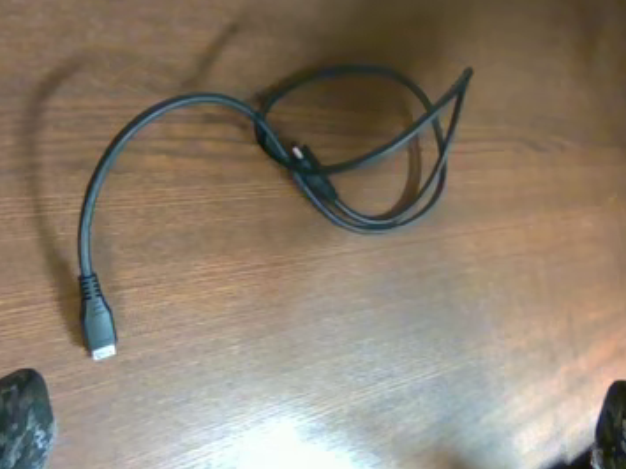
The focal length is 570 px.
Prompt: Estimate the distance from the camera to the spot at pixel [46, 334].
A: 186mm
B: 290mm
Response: B

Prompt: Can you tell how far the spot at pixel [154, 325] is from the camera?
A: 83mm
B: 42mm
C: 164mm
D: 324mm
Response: D

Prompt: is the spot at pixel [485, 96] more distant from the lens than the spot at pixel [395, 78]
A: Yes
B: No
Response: A

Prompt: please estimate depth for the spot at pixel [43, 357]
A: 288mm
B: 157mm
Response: A

